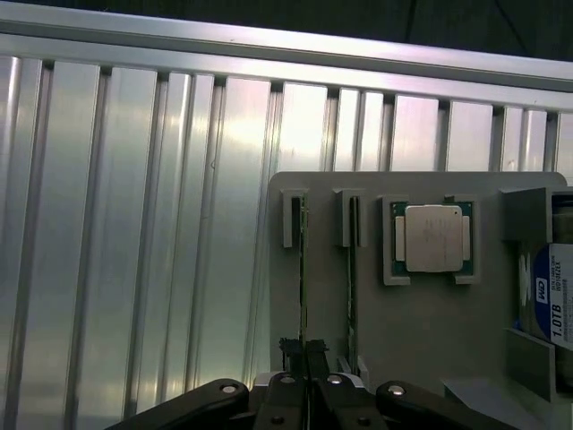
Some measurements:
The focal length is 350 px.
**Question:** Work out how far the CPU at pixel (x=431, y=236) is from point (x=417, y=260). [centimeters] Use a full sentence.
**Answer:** In the real scene, the CPU at pixel (x=431, y=236) and point (x=417, y=260) are separated by 1.8 centimeters, point to point.

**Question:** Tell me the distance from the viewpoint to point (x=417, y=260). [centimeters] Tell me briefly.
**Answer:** Along the camera's viewing axis, point (x=417, y=260) is 22.5 centimeters out.

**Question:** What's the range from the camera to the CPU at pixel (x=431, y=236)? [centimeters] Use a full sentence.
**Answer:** The distance from the camera to the CPU at pixel (x=431, y=236) is 22.5 centimeters.

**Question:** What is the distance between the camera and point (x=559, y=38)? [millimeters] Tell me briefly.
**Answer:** The distance from the camera to point (x=559, y=38) is 1175 millimeters.

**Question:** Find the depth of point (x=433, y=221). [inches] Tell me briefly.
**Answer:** The camera is separated from point (x=433, y=221) by 8.9 inches.

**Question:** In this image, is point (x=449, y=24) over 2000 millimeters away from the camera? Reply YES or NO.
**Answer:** NO

